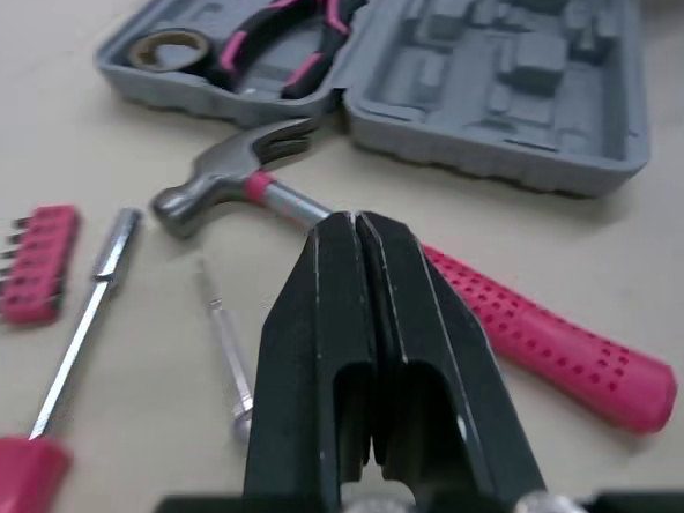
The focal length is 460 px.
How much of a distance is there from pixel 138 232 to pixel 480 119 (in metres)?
0.165

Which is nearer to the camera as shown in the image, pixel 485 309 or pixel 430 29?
pixel 485 309

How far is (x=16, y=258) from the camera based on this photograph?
0.601ft

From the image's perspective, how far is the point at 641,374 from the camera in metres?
0.138

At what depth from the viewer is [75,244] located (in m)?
0.192

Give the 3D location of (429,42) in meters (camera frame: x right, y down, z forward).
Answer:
(0.046, -0.114, 0.237)

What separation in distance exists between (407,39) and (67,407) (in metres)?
0.227

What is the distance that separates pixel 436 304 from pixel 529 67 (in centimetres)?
20.0

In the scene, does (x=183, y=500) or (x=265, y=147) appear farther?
(x=265, y=147)

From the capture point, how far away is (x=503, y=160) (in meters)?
0.185

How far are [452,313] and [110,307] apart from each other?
148mm

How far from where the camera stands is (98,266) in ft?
0.586

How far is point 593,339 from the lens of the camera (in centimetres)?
14.6

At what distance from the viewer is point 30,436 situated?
140 mm

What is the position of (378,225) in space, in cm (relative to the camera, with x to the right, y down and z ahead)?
(0.6, -0.6, 8.1)

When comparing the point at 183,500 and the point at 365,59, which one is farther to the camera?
the point at 365,59

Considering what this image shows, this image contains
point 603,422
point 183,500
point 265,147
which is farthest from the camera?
point 265,147

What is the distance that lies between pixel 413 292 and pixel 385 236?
0.58 inches

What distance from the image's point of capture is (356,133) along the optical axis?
0.201 meters

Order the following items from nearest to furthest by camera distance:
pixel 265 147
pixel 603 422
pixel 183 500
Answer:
pixel 183 500 → pixel 603 422 → pixel 265 147

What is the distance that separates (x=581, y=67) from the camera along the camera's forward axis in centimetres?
23.3

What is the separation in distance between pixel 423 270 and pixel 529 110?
18.2 cm

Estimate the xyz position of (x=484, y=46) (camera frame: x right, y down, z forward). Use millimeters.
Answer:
(76, -111, 237)
